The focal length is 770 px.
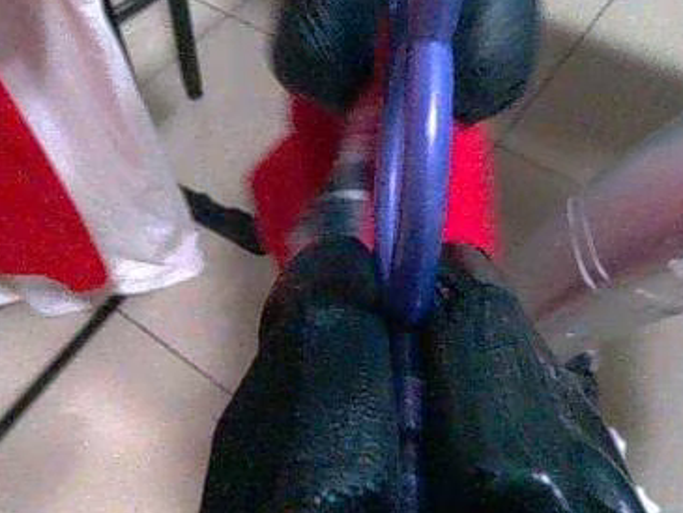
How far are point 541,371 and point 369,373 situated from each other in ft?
0.049

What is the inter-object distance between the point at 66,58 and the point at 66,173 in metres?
0.148

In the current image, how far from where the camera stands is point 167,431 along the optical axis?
35.38 inches

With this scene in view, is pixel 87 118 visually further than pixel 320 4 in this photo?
Yes

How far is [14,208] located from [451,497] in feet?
2.329

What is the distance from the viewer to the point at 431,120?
7.2cm

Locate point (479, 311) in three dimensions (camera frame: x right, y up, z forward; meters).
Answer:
(0.013, -0.005, 0.072)

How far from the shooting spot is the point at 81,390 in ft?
3.036

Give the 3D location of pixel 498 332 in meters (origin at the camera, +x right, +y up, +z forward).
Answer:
(0.014, -0.007, 0.070)

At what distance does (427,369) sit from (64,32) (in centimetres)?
68.5

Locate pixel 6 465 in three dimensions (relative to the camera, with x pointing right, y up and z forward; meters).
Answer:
(-0.390, -0.243, 0.882)

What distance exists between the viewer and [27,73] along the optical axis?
68.4cm

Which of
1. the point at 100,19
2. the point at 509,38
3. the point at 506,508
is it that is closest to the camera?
the point at 506,508

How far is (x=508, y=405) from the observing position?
64 mm

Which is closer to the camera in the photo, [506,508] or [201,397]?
[506,508]

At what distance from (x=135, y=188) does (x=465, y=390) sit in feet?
2.792

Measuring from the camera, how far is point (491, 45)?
8.1 cm

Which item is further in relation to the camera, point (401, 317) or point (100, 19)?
point (100, 19)

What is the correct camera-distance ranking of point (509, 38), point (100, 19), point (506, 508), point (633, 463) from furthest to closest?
1. point (633, 463)
2. point (100, 19)
3. point (509, 38)
4. point (506, 508)

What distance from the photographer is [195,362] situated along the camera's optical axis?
0.941m

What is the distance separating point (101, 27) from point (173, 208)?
0.985 feet

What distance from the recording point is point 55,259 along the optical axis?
2.527 feet

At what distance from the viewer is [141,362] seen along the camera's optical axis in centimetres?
94.2
